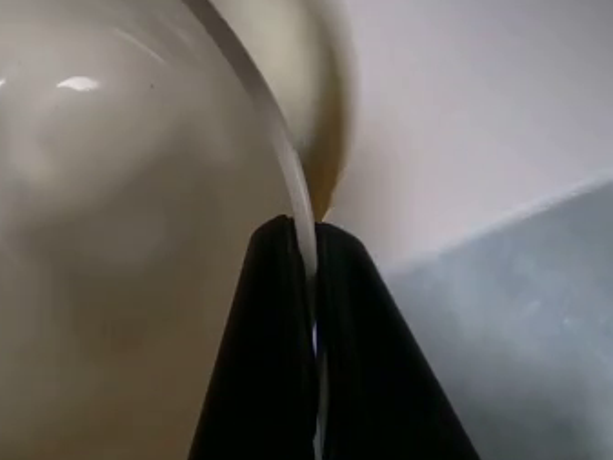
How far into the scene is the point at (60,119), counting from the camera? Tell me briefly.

Approximately 184 mm.

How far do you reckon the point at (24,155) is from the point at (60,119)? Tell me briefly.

Roughly 18 mm in a straight line.

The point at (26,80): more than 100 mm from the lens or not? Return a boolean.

true

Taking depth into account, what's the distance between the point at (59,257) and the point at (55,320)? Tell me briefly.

Somewhere around 22 mm.

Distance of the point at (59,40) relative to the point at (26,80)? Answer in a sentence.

It comes to 20 mm.

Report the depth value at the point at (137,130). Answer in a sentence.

It's about 182 mm away.

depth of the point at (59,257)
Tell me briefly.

Approximately 196 mm.

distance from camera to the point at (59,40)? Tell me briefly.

Around 171 mm.

